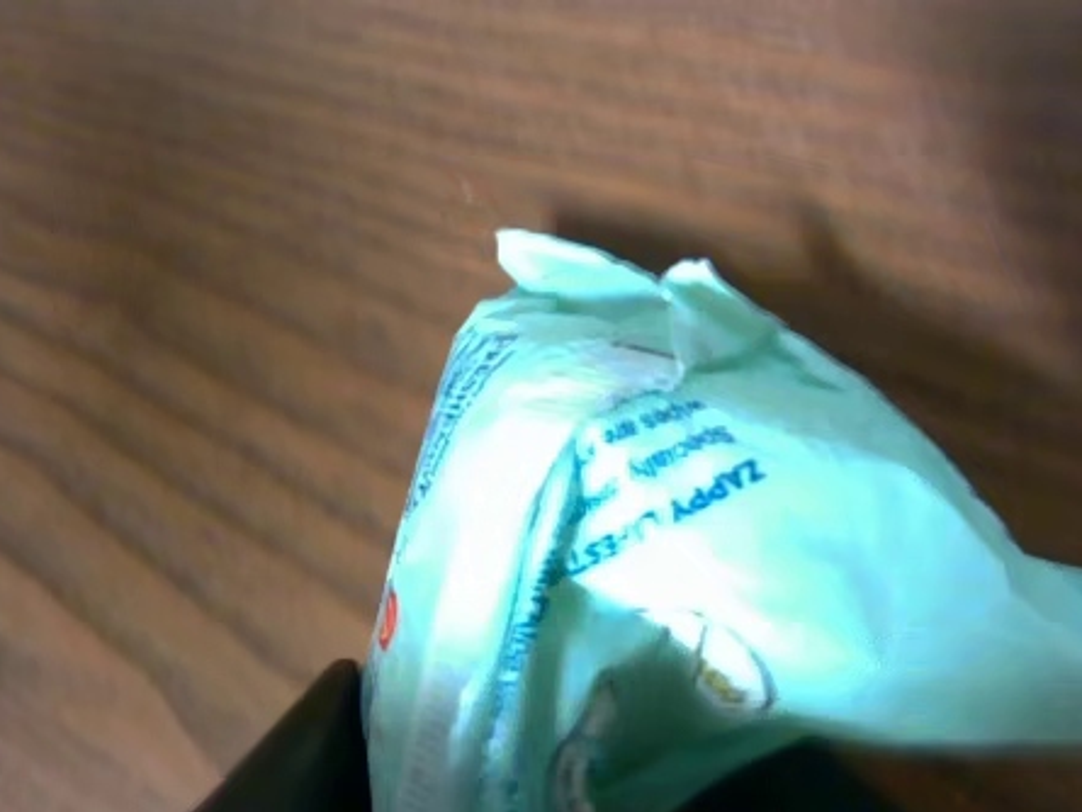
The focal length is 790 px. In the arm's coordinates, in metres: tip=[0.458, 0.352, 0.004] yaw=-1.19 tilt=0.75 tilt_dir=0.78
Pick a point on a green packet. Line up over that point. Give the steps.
Green packet: pixel (708, 572)
Where the gripper would land: (509, 724)
Offset right in the image ≈ 0.026 m
Offset up in the image ≈ 0.017 m
Image right, in the arm's axes = (cos(yaw), sin(yaw)) = (cos(-1.19), sin(-1.19)) = (0.372, -0.928)
Image up, in the arm's axes = (-sin(yaw), cos(yaw)) = (0.928, 0.372)
Move = offset right × image right + offset up × image up = 0.026 × (0.372, -0.928) + 0.017 × (0.928, 0.372) = (0.025, -0.018) m
Target = tip + move = (0.458, 0.352) + (0.025, -0.018) = (0.483, 0.334) m
Distance to move = √(0.025² + (-0.018)²) = 0.031 m
Lined up before the move (within 0.02 m)? 0.031 ≥ 0.02, so no
